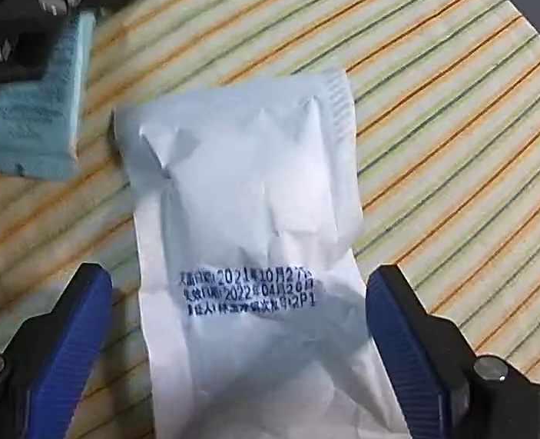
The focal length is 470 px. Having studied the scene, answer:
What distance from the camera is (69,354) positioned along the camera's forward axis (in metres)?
0.085

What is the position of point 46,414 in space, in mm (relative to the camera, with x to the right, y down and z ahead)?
(-38, 36, 72)

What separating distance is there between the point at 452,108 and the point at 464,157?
0.016 metres

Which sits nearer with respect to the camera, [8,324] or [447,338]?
[447,338]

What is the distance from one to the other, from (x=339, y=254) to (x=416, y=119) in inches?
1.90

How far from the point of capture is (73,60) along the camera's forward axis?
120 mm

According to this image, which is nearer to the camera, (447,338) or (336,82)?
(447,338)

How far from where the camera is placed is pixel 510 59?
141 millimetres

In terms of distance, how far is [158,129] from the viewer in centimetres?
12.5

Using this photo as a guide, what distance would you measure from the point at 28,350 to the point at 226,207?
6.1 centimetres

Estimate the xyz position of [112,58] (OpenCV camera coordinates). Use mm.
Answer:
(-49, -50, 136)

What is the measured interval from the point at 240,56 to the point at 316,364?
91mm

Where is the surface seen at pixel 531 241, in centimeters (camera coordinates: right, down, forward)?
(8.0, 0.9, 12.9)

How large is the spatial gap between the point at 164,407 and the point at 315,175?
0.237ft

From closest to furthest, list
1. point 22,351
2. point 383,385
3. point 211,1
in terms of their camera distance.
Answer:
point 22,351
point 383,385
point 211,1

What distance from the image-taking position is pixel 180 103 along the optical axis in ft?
0.420

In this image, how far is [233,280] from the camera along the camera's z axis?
4.69 inches

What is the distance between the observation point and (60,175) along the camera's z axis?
12.7 centimetres

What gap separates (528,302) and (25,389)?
130 mm

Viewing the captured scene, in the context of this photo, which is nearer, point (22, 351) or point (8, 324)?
point (22, 351)

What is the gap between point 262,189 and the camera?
0.397 feet

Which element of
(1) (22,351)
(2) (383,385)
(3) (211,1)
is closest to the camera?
(1) (22,351)

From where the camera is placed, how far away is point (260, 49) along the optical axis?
138mm
